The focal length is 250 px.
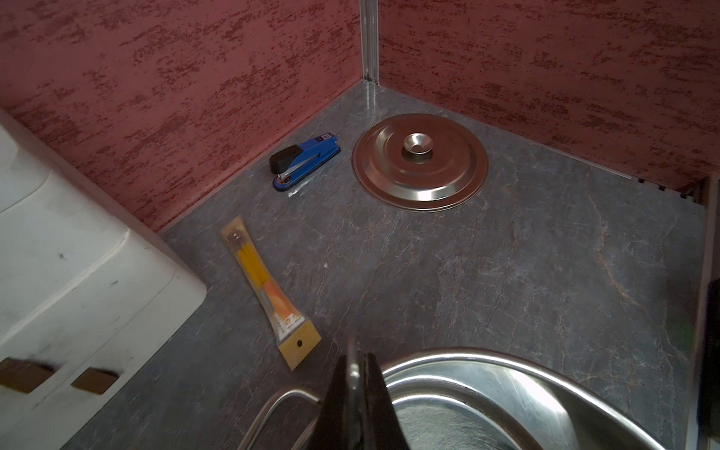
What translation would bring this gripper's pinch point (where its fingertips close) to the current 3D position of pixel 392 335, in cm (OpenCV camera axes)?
(4.5, 8.8, 23.8)

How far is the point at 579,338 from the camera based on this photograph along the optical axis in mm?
316

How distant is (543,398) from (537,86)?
22.08 inches

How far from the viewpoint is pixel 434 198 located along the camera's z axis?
1.461 ft

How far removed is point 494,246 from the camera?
15.54 inches

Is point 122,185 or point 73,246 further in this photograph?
point 122,185

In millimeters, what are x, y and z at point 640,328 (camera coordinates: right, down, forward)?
(357, 124, 318)

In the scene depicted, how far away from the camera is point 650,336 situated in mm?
312

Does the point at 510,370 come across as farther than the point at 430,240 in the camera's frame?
No

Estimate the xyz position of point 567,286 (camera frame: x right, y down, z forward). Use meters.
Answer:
(0.292, 0.083, 0.352)

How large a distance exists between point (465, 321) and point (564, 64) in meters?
0.483

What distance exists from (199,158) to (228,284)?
245mm

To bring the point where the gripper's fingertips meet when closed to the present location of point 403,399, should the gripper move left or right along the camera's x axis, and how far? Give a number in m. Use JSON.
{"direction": "right", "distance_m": 0.053}

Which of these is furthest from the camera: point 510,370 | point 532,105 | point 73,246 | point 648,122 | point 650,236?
point 532,105

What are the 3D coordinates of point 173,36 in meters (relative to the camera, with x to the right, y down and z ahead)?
(-0.271, -0.258, 0.372)

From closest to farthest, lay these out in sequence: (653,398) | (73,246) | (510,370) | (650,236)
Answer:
(510,370) → (73,246) → (653,398) → (650,236)

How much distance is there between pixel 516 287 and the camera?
14.06 inches

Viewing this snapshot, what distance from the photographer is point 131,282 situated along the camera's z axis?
0.901 ft

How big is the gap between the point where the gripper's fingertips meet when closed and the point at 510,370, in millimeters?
142

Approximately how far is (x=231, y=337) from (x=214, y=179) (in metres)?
0.314

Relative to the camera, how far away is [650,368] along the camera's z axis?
0.967 feet

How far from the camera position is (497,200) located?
0.441 meters

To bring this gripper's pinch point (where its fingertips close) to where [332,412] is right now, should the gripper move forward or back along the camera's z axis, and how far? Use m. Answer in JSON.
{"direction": "back", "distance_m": 0.028}

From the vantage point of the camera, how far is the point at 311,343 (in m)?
0.320

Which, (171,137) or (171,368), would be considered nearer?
(171,368)

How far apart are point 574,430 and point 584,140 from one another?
560 millimetres

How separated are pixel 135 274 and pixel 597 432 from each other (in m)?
0.414
